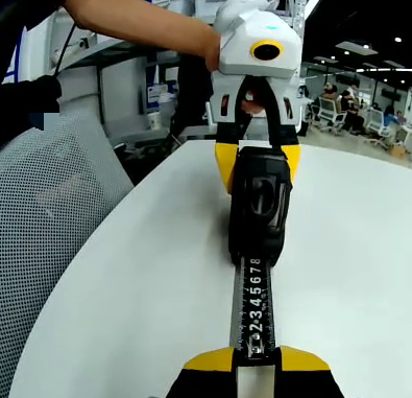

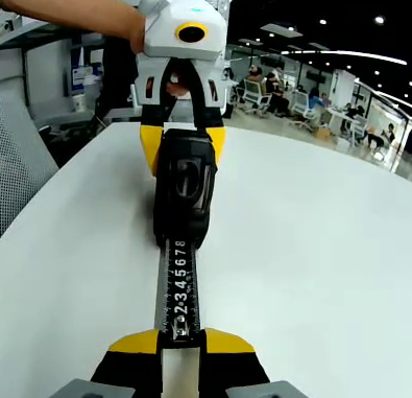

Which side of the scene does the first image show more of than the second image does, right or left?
Left.
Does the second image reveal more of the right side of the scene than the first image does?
Yes.
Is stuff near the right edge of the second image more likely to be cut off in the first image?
Yes.
